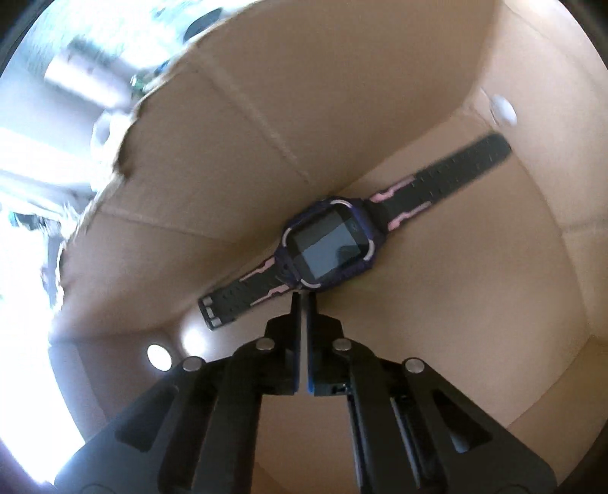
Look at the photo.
Query: Is the surface at (157,394) or is the cardboard box near (456,312) the farther one from the camera?
Result: cardboard box near (456,312)
Query: Which has the lower depth value, the surface at (405,396) or the surface at (473,214)?
Result: surface at (405,396)
Query: What depth would a depth sensor at the camera report for the surface at (456,335)? Give it in millimetres. Number only.
Result: 124
Query: Less than 70 mm from the camera: is that where the surface at (479,322) is? (Y/N)
Result: N.
Query: Estimate the distance from the camera to the surface at (448,302). Give it in millimetres. Number only.
Result: 129
Query: depth of the surface at (447,278)
Give it in millimetres. Number only.
Result: 130
